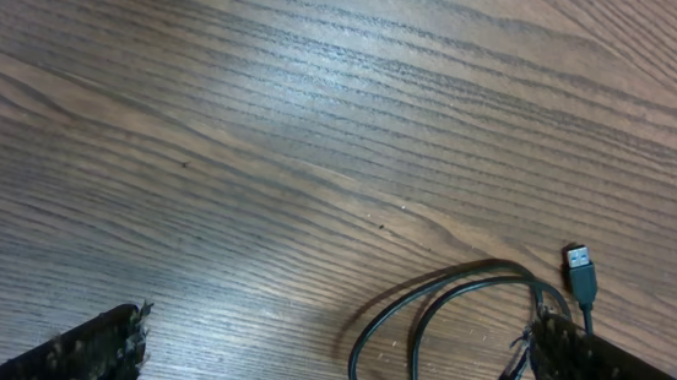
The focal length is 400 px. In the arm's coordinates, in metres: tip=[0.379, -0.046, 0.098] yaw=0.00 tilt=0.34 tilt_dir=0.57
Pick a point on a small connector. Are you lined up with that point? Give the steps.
Small connector: at (583, 281)
Going straight down, the gripper lands at: (278, 201)
Error right in the picture ~ 0.196 m
Error up in the picture ~ -0.069 m
Picture right, in the arm's axes = (cos(yaw), sin(yaw)) = (cos(0.00), sin(0.00)) = (1.000, 0.000)
Picture up, in the arm's axes = (-sin(yaw), cos(yaw)) = (0.000, 1.000)
Move = error right * picture right + error up * picture up = 0.196 * (1.000, 0.000) + (-0.069) * (0.000, 1.000) = (0.196, -0.069) m
Target = tip + move = (0.379, -0.046) + (0.196, -0.069) = (0.575, -0.115) m
Distance to move = sqrt(0.196**2 + (-0.069)**2) = 0.208 m
Lined up (within 0.02 m)? 0.208 >= 0.02, so no
